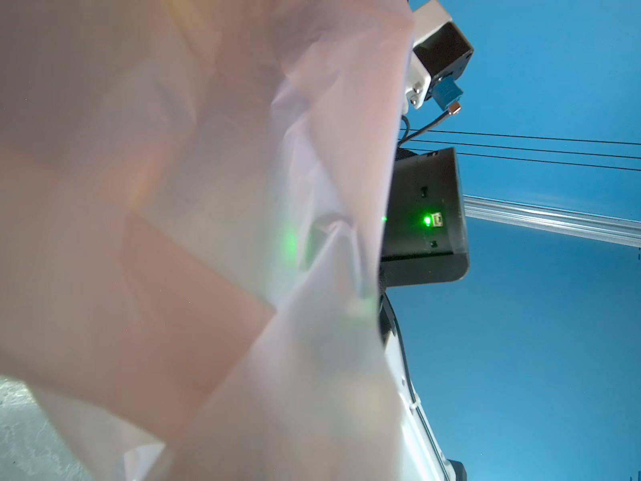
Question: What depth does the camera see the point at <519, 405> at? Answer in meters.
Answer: ~0.665 metres

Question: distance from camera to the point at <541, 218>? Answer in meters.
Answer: ~0.796 metres

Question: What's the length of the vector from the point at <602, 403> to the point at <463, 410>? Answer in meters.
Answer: ~0.268 metres

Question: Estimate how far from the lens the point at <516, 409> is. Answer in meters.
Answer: ~0.662 metres

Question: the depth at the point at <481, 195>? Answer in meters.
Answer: ~0.825 metres

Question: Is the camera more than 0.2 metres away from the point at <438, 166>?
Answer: No

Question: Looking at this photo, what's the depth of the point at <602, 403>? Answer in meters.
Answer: ~0.643 metres

